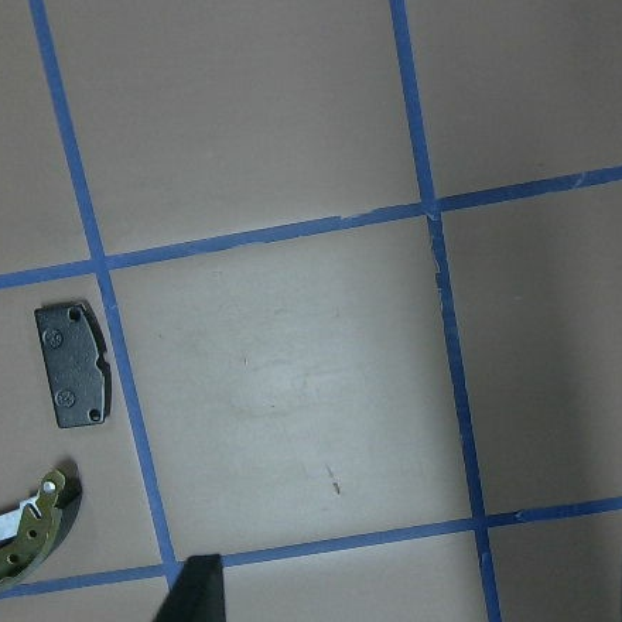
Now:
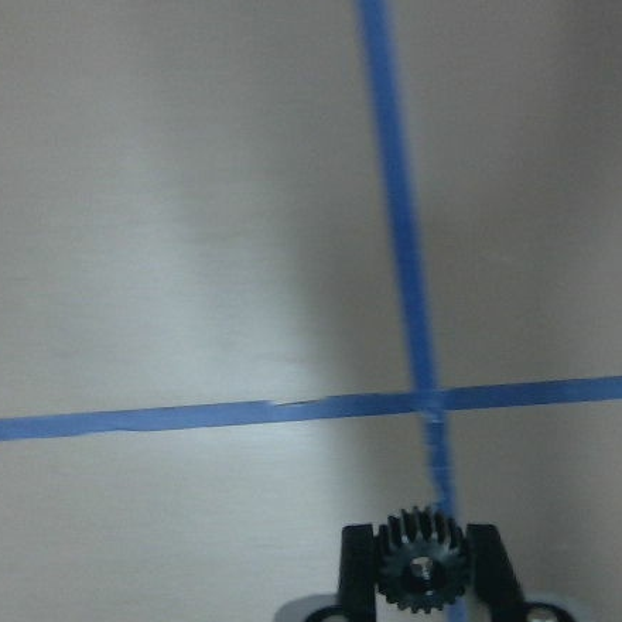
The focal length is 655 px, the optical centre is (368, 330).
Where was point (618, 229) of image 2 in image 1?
[522, 95]
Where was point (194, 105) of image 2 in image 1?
[296, 49]
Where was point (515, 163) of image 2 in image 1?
[463, 64]
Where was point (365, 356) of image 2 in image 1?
[393, 182]
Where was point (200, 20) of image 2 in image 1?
[298, 6]
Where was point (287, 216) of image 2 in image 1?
[346, 104]
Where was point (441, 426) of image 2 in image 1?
[440, 222]
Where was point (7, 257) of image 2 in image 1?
[194, 141]
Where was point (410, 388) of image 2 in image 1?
[421, 199]
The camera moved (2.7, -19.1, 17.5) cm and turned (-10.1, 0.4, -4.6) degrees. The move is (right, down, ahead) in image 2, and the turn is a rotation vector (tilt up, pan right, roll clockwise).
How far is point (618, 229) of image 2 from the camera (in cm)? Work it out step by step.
Match in image 1: (522, 95)
Lens distortion: small
Corrected for the turn = (522, 95) rotated by (10.1, -0.4, 4.6) degrees = (554, -30)
Shift in y = -30 - 229 = -259 px
Pixels from centre = -30 - 330 = -360 px
Depth = (focal length * move down - pixels from centre * move ahead) / shift = (655 * (-19.1) - (-360) * 17.5) / (-259) = (-12510.5 - (-6300)) / (-259) = -6210.5 / (-259) = 24.0 cm
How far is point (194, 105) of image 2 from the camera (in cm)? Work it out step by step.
Match in image 1: (296, 49)
Lens distortion: small
Corrected for the turn = (296, 49) rotated by (10.1, -0.4, 4.6) degrees = (314, -107)
Shift in y = -107 - 105 = -212 px
Pixels from centre = -107 - 330 = -437 px
Depth = (focal length * move down - pixels from centre * move ahead) / shift = (655 * (-19.1) - (-437) * 17.5) / (-212) = (-12510.5 - (-7647.5)) / (-212) = -4863 / (-212) = 22.9 cm
